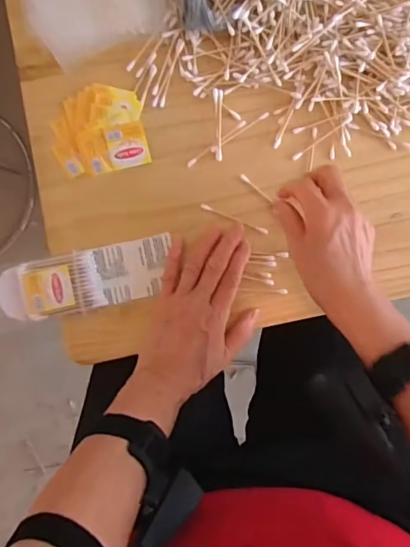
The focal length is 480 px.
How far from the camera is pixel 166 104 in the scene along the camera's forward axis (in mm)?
468

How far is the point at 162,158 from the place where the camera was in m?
0.473

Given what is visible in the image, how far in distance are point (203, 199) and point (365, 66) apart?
20.3cm

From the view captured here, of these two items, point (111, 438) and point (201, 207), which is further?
point (201, 207)

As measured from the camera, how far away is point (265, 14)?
17.32 inches

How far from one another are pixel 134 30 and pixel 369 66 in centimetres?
22.8

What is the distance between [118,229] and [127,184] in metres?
0.046

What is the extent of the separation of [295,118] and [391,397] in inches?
10.55

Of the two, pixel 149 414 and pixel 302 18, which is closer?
pixel 149 414

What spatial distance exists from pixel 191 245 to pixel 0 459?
29.93 inches

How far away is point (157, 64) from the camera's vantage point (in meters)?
0.463

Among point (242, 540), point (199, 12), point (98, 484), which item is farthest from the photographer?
point (199, 12)

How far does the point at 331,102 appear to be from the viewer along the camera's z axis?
18.07 inches

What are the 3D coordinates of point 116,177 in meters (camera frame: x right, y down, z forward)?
(-0.087, -0.096, 0.476)

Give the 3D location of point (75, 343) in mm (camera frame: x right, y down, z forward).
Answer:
(-124, 65, 487)

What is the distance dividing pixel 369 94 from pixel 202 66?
6.60 inches

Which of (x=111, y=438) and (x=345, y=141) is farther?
(x=345, y=141)

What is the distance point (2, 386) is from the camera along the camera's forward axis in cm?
99.2

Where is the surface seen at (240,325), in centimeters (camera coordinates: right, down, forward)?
(3.4, 4.8, 47.0)

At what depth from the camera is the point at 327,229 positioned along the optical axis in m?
0.383

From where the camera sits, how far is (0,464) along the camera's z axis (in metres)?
1.013

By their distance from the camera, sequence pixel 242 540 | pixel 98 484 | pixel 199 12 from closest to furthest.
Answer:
1. pixel 98 484
2. pixel 242 540
3. pixel 199 12

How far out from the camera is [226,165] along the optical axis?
1.534 feet
